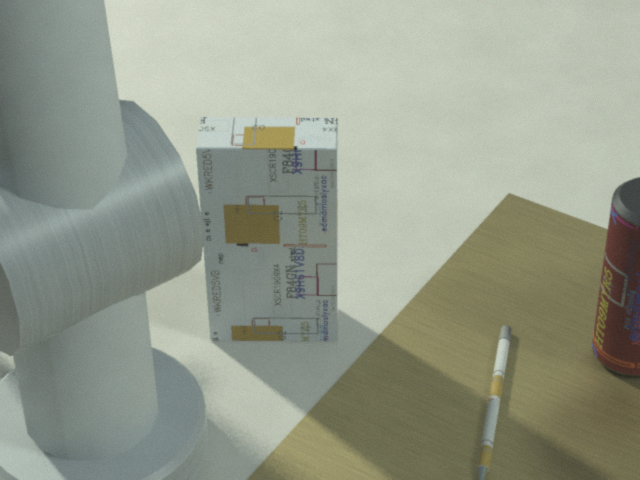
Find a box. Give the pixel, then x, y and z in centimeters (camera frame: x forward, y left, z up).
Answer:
(270,227), at (100.5, 3.2, 0.8)

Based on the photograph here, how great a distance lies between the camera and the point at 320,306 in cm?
104.7

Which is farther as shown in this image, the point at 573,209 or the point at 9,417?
the point at 573,209

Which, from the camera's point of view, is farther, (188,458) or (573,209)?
(573,209)

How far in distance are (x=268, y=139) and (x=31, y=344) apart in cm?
21.3

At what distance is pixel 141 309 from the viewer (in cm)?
90.3

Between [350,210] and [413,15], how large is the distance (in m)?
0.291

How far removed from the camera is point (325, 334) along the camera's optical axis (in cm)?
106.4

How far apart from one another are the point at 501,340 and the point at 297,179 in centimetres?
19.1

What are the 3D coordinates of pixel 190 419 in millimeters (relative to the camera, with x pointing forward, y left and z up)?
(964, 81, -112)

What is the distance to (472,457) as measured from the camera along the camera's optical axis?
3.224ft

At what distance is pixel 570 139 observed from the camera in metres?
1.251

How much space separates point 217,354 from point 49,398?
0.176 meters

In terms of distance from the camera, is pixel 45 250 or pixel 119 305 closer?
pixel 45 250

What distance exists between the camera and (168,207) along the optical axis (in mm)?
848

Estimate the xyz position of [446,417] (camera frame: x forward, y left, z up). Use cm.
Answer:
(101.0, -8.3, -11.6)

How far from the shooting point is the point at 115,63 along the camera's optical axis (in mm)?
1345

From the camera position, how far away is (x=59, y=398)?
90.5 cm
